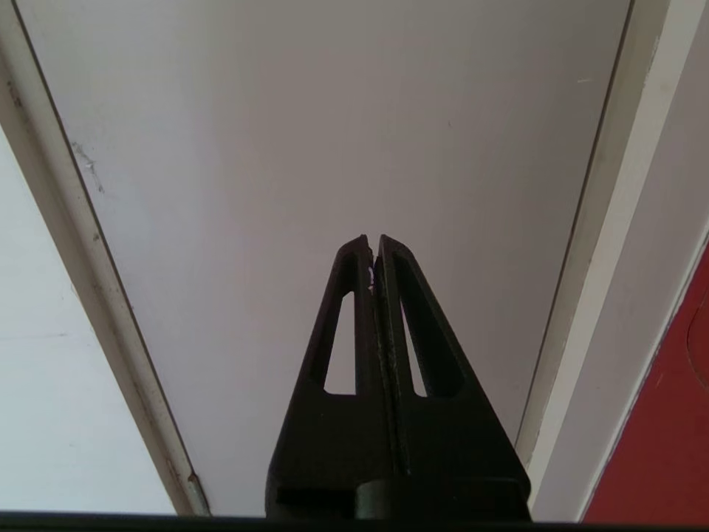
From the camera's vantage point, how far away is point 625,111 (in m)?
0.49

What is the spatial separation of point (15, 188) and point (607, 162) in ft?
1.99

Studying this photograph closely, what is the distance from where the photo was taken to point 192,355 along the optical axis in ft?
2.08

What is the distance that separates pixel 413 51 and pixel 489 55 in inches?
2.79

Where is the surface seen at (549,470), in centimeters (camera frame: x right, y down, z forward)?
(31.1, 32.6, 77.5)

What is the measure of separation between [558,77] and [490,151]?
0.09 m

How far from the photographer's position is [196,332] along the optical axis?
0.61 meters

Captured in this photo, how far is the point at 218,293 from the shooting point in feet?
1.90

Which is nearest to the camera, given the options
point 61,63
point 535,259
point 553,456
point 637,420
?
point 61,63

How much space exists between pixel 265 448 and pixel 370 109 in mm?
545

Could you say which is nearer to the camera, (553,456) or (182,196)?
(182,196)

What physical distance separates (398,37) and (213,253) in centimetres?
29.9

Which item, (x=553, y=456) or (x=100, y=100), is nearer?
(x=100, y=100)

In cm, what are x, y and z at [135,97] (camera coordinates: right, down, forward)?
(-20.7, -15.9, 44.7)

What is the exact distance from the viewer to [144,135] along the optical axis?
46.7 cm

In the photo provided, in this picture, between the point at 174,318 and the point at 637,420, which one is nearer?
the point at 174,318

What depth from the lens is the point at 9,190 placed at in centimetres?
45.6

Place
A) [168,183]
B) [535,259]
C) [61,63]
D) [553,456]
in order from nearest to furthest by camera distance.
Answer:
[61,63], [168,183], [535,259], [553,456]

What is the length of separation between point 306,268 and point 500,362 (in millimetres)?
315

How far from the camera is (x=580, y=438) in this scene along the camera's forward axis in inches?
28.79

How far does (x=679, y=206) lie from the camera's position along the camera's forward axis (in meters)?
0.52

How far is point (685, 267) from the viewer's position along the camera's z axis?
0.56 metres

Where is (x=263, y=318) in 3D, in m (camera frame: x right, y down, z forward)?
(-0.115, 0.066, 0.606)
